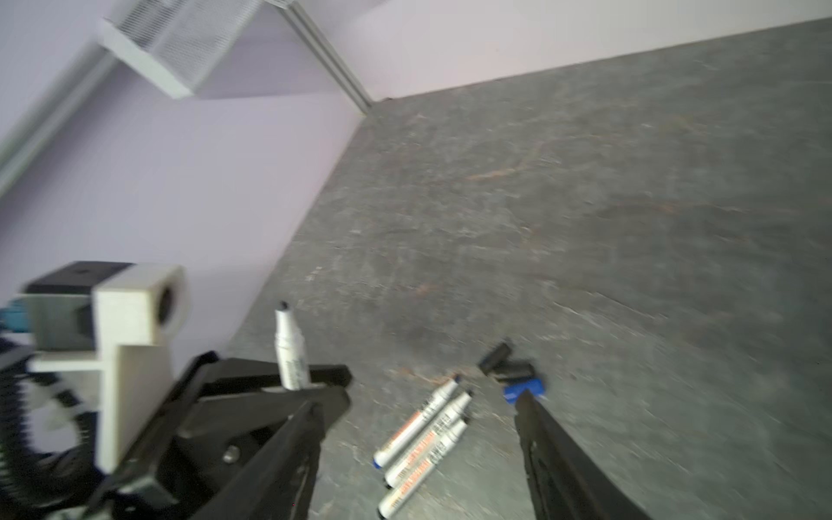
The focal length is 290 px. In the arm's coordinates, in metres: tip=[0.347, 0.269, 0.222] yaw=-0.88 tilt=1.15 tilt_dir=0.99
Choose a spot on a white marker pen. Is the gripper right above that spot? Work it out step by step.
White marker pen: at (440, 396)
Where the gripper would land: (558, 440)
Offset right in the picture ≈ -0.105 m
Offset up in the picture ≈ 0.040 m
Picture right, in the arm's axes = (cos(yaw), sin(yaw)) = (cos(-0.88), sin(-0.88)) = (0.637, -0.771)
Picture up, in the arm's axes = (-sin(yaw), cos(yaw)) = (0.771, 0.637)
Move = offset right · picture right + offset up · picture up = -0.105 · (0.637, -0.771) + 0.040 · (0.771, 0.637) = (-0.036, 0.106) m
Goal = tip + move = (0.347, 0.269) + (-0.036, 0.106) = (0.311, 0.375) m
Length of the move = √((-0.036)² + 0.106²) = 0.112 m
Lined up (within 0.02 m)? 0.112 ≥ 0.02, so no
